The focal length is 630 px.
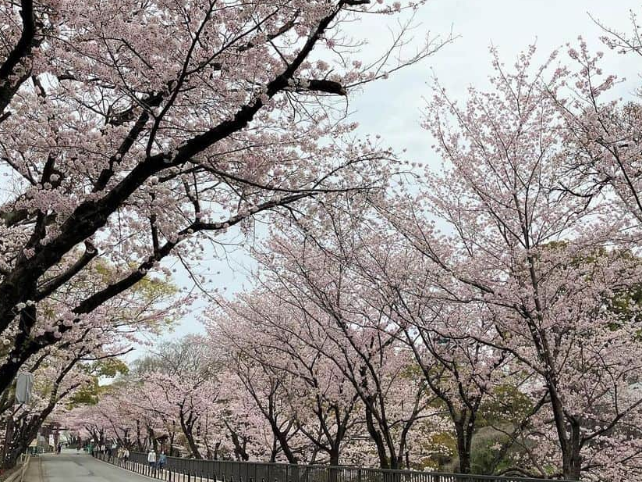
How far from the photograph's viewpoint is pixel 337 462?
78.4ft

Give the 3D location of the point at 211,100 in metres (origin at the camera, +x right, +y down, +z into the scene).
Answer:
(-1.32, -1.71, 7.73)

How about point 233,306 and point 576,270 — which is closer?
point 576,270

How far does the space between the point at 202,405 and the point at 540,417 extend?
2891cm

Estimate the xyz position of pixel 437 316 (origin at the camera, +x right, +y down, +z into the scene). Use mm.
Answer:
(3104, 2018, 16638)

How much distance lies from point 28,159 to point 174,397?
33.8 meters

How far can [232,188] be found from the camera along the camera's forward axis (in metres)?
9.46

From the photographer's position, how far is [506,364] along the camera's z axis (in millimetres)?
16072

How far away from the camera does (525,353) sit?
46.0 feet

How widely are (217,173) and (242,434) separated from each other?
107 ft

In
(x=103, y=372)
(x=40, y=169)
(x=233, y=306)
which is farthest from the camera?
(x=103, y=372)

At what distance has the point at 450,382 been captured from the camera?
58.9 ft

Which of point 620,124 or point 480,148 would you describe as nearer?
point 620,124

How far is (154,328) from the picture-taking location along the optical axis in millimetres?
18906

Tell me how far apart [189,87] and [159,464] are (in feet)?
136

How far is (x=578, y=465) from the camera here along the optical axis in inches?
507

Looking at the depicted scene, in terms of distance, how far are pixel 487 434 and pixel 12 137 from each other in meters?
17.1

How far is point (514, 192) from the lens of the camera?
42.4 feet

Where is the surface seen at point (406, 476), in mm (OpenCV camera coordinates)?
(2101, 5732, 15306)

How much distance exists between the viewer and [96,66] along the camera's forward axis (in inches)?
317

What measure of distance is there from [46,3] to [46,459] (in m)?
82.3

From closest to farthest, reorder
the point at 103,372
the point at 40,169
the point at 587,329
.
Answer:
the point at 40,169 < the point at 587,329 < the point at 103,372
